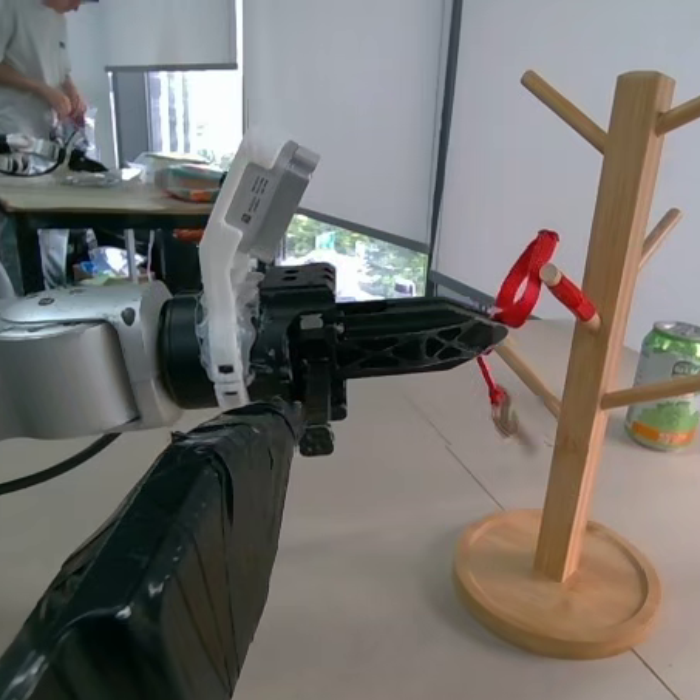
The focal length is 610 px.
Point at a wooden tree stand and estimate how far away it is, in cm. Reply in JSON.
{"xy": [546, 578], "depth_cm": 35.5}
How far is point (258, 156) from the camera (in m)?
0.21
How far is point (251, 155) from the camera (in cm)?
21.2
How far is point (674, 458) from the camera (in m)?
0.55
